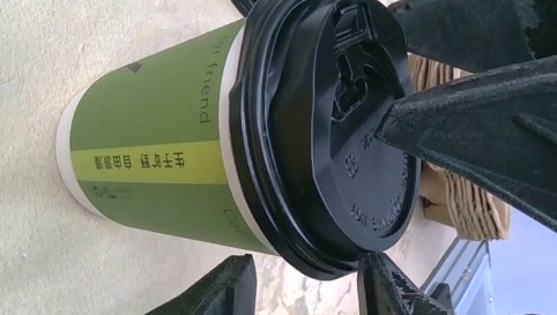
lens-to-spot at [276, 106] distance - 12.5 cm.
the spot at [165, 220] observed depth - 16.6 cm.
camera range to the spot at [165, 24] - 24.7 cm.
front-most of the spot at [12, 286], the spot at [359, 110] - The spot at [359, 110].
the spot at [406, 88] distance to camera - 17.2 cm.
